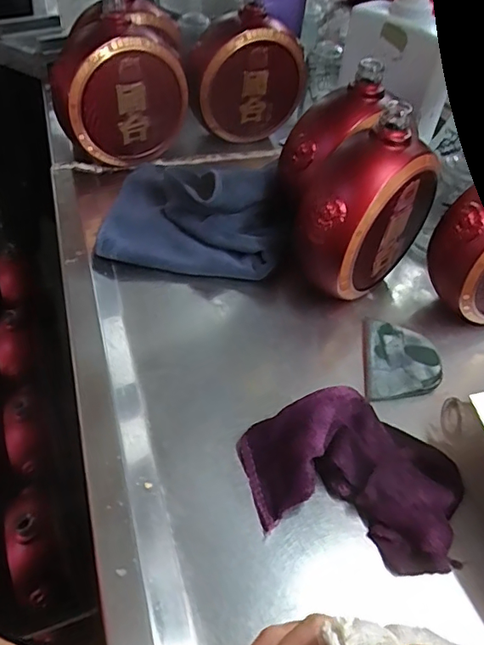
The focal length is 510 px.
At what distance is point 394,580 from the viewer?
0.30 m

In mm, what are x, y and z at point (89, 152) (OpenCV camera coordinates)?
(-161, -180, 544)

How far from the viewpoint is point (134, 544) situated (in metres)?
0.29

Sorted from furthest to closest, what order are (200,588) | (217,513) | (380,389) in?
(380,389)
(217,513)
(200,588)

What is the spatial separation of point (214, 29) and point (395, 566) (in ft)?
1.85

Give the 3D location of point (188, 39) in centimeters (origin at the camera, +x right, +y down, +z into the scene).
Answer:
(-6.1, -32.5, 59.0)

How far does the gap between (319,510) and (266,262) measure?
222mm

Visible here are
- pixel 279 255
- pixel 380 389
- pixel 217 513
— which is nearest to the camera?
pixel 217 513

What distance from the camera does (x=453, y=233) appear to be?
1.297 feet

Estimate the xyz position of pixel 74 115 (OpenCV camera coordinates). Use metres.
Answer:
(-0.169, -0.208, 0.519)

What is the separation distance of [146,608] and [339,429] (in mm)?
158

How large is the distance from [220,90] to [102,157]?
0.15 meters

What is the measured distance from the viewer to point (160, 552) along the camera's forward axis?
11.70 inches

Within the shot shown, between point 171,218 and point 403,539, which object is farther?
point 171,218

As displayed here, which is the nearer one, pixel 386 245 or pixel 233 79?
pixel 386 245

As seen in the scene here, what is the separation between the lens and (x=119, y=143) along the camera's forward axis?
55.4 centimetres

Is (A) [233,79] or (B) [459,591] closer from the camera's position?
(B) [459,591]

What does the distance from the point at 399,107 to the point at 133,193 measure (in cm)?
27.6

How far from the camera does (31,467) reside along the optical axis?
652 millimetres

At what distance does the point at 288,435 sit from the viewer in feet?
1.08

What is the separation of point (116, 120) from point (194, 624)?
46.3cm

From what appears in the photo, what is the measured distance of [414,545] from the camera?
30.1 cm

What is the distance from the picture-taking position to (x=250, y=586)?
0.29 metres
